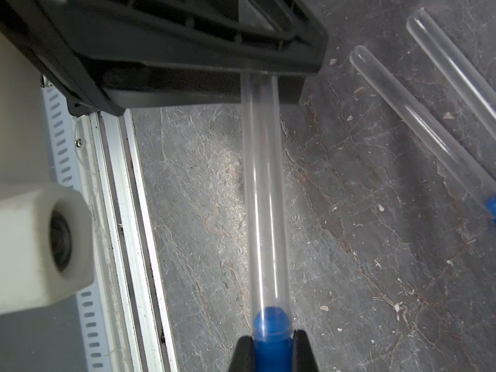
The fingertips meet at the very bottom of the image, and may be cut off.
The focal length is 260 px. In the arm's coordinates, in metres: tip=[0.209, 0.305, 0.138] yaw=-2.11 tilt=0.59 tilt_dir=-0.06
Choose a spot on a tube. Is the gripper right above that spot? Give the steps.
Tube: at (494, 200)
Where the gripper would land: (267, 356)
Offset right in the image ≈ 0.125 m
Offset up in the image ≈ 0.061 m
Image right, in the arm's axes = (cos(yaw), sin(yaw)) = (cos(-2.11), sin(-2.11)) = (-0.513, -0.858)
Image up, in the arm's axes = (-sin(yaw), cos(yaw)) = (0.858, -0.513)
Move = offset right * image right + offset up * image up = 0.125 * (-0.513, -0.858) + 0.061 * (0.858, -0.513) = (-0.012, -0.139) m
New position = tip + move = (0.209, 0.305) + (-0.012, -0.139) = (0.197, 0.166) m
Length of the move = sqrt((-0.012)^2 + (-0.139)^2) = 0.140 m
Lined up (within 0.02 m)? 0.140 >= 0.02, so no
